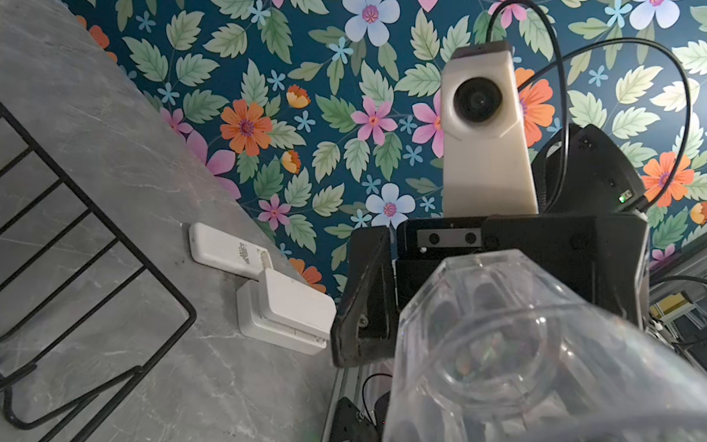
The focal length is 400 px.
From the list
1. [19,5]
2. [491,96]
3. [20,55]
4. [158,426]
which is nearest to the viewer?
[491,96]

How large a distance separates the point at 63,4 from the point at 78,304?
526mm

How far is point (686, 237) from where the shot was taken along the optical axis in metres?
0.645

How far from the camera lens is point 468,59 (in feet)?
0.582

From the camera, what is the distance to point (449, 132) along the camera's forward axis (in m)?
0.194

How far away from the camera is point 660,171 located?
61.7 centimetres

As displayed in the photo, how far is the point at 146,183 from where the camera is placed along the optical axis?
534mm

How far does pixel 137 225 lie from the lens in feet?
1.579

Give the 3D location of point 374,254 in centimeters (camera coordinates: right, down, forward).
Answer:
(1.1, 1.5, 19.0)

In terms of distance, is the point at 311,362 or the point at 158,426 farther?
the point at 311,362

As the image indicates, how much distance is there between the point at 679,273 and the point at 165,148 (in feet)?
2.809

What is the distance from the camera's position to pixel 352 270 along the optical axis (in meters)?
0.184

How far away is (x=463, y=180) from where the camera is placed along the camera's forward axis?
0.678 feet

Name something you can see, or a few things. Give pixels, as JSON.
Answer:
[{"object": "rack wires", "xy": [27, 158]}]

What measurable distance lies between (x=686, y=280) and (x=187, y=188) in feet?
2.669

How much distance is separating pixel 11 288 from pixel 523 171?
391 mm

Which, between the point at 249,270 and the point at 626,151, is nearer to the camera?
the point at 249,270

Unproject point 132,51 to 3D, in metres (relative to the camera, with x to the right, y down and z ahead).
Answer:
(-0.348, -0.253, 0.682)
